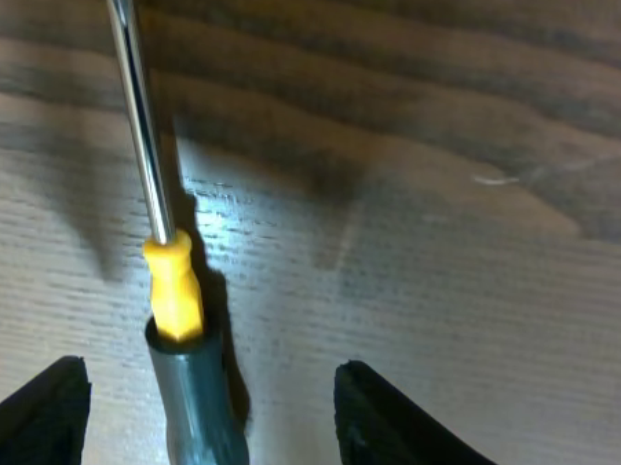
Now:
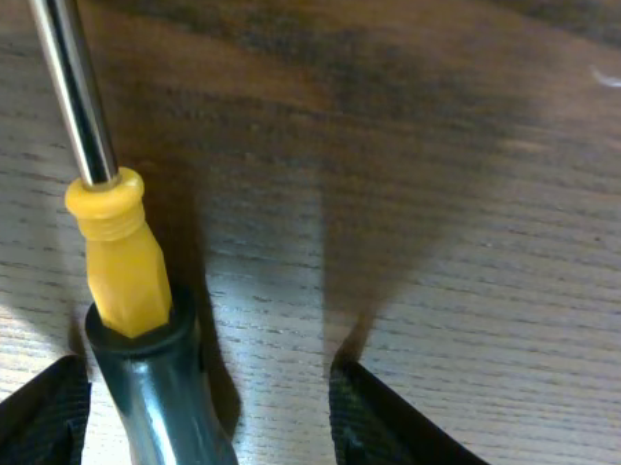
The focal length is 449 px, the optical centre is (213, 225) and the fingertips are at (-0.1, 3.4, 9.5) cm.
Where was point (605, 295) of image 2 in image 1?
[510, 318]
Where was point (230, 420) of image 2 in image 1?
[242, 412]
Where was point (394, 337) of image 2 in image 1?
[364, 349]
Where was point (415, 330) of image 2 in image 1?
[379, 344]
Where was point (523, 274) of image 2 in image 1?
[450, 303]
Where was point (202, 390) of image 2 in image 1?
[223, 385]
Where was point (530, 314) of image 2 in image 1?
[461, 332]
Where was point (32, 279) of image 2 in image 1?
[104, 303]
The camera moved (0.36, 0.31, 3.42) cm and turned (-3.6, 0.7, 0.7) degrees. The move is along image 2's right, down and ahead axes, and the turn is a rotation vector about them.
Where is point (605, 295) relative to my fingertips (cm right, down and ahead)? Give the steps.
Same point in image 1: (510, 318)
Lens distortion: small
Without the rotation = (510, 318) rotated by (3.6, -0.7, -0.7) degrees = (500, 285)
Shift in x = 500 − 605 = -105 px
Pixels from centre = 500 − 213 = 287 px
Depth = (focal length × move right − pixels from centre × move ahead) ÷ shift = (449 × 0.36 − 287 × 3.42) ÷ (-105) = (161.64 − 981.54) ÷ (-105) = -819.9 ÷ (-105) = 7.8 cm
Right of the camera = (x − centre x) × depth ÷ focal length = (605 − 213) × 7.8 ÷ 449 = 6.8 cm
Down from the camera = (y − centre y) × depth ÷ focal length = (295 − 225) × 7.8 ÷ 449 = 1.2 cm
Offset = (right, down, depth) − fingertips = (6.8, 1.2, 7.8) − (-0.1, 3.4, 9.5) = (6.9, -2.2, -1.7) cm
Is that point where the fingertips would close? no
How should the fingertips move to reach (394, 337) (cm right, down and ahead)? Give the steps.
Same point in image 1: (364, 349)
Lens distortion: small
Without the rotation = (364, 349) rotated by (3.6, -0.7, -0.7) degrees = (357, 317)
Shift in x = 357 − 394 = -37 px
Pixels from centre = 357 − 213 = 144 px
Depth = (focal length × move right − pixels from centre × move ahead) ÷ shift = (449 × 0.36 − 144 × 3.42) ÷ (-37) = (161.64 − 492.48) ÷ (-37) = -330.84 ÷ (-37) = 8.9 cm
Right of the camera = (x − centre x) × depth ÷ focal length = (394 − 213) × 8.9 ÷ 449 = 3.6 cm
Down from the camera = (y − centre y) × depth ÷ focal length = (337 − 225) × 8.9 ÷ 449 = 2.2 cm
Offset = (right, down, depth) − fingertips = (3.6, 2.2, 8.9) − (-0.1, 3.4, 9.5) = (3.7, -1.2, -0.6) cm
Is that point where the fingertips would close? maybe
